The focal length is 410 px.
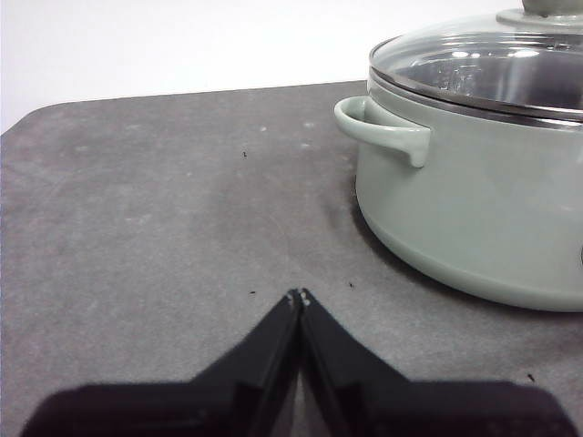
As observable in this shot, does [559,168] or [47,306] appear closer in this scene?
[559,168]

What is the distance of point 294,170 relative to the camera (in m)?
0.464

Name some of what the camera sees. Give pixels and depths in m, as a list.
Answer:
- steamer (473,199): 0.233 m

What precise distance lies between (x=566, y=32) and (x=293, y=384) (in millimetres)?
262

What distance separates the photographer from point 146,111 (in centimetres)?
66.5

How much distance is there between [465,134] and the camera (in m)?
0.222

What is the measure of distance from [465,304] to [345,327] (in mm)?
85

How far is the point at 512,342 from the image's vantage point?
25.5 cm

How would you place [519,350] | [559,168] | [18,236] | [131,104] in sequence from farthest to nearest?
[131,104] → [18,236] → [519,350] → [559,168]

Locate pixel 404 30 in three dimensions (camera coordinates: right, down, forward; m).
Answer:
(0.191, -0.338, 0.744)

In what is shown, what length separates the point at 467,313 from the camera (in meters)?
0.276

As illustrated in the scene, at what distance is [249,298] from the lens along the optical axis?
0.297 m

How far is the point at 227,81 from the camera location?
0.747 metres

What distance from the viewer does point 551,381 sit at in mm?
232

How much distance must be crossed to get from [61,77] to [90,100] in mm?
55

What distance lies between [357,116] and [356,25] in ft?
1.694

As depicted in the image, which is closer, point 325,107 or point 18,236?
point 18,236

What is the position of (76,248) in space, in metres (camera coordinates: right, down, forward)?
(-0.190, 0.025, 0.355)
